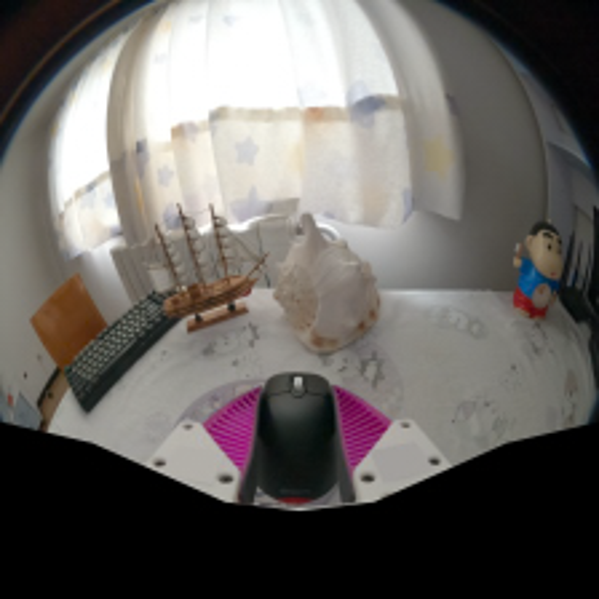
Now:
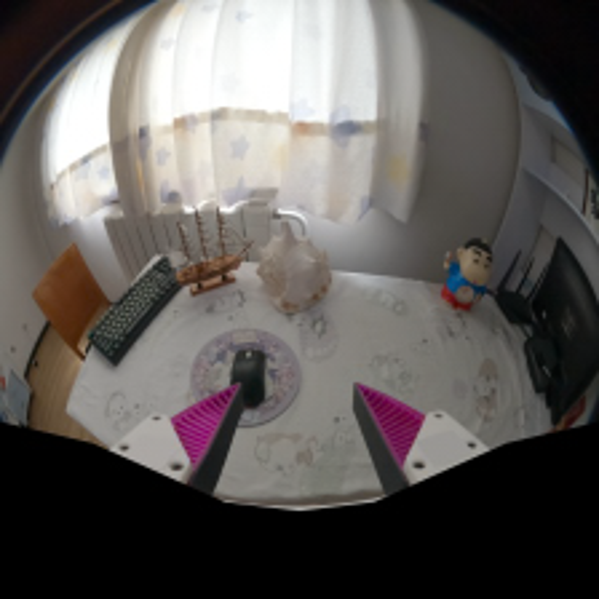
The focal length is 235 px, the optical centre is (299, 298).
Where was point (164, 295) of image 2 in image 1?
[151, 330]
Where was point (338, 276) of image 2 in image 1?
[389, 296]
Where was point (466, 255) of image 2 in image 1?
[537, 242]
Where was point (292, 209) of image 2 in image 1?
[319, 220]
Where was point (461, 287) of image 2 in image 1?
[537, 286]
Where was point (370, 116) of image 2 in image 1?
[390, 90]
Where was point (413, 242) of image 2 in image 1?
[466, 248]
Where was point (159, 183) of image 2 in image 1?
[162, 205]
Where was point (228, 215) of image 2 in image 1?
[240, 232]
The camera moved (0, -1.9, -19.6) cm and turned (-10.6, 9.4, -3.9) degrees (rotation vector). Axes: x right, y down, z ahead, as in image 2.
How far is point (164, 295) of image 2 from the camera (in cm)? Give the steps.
Same point in image 1: (151, 330)
Lens distortion: too large to triangulate
Depth ~ 54.0 cm
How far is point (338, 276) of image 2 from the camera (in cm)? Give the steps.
Same point in image 1: (389, 296)
Lens distortion: small
With the camera's turn undone = (389, 296) rotated by (10.6, -9.4, 3.9) degrees = (349, 258)
Parallax in y = 258 - 276 = -18 px
Pixels from centre = 258 - 298 = -40 px
Depth = (focal length * move down - pixels from centre * move ahead) / parallax = (235 * (-1.9) - (-40) * (-19.6)) / (-18) = (-446.5 - 784) / (-18) = -1230.5 / (-18) = 68.4 cm
